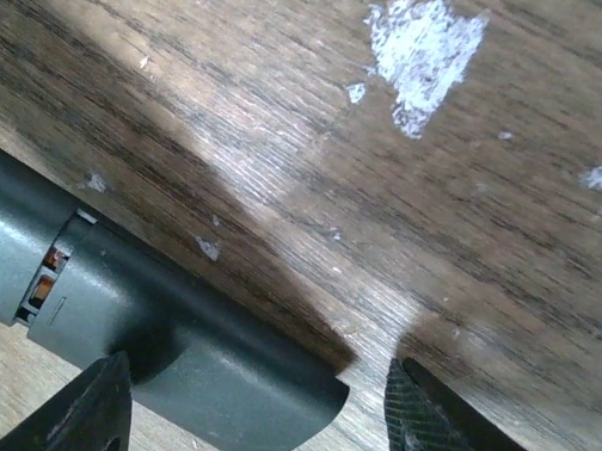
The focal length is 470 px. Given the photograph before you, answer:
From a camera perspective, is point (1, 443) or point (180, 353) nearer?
point (1, 443)

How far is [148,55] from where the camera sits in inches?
3.51

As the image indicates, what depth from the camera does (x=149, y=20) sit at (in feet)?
0.282

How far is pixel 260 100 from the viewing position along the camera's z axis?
85mm

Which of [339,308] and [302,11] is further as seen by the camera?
[339,308]

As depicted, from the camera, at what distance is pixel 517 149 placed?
0.073 m

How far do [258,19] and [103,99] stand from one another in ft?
0.135

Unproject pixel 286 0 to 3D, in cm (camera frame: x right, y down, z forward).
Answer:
(-0.2, -3.7, 7.6)

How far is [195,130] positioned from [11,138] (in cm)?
5.7

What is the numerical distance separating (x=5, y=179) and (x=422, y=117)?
7.5cm

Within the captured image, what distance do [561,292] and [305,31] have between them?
6.1 cm

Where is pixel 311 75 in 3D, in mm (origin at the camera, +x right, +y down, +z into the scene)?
(2, -26, 80)

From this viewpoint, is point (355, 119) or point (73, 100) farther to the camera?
point (73, 100)

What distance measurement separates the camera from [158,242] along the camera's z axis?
109mm

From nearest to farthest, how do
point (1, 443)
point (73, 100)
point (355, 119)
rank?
point (1, 443) < point (355, 119) < point (73, 100)

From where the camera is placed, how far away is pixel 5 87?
0.351 feet

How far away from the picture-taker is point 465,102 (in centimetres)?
7.3

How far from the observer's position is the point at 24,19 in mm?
97

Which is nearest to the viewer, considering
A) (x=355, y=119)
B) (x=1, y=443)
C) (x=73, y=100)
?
(x=1, y=443)

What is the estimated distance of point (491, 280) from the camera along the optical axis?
0.083 metres

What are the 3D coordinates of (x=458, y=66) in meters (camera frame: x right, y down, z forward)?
(0.024, -0.024, 0.071)

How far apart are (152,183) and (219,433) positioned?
58mm

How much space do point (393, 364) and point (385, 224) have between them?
28mm
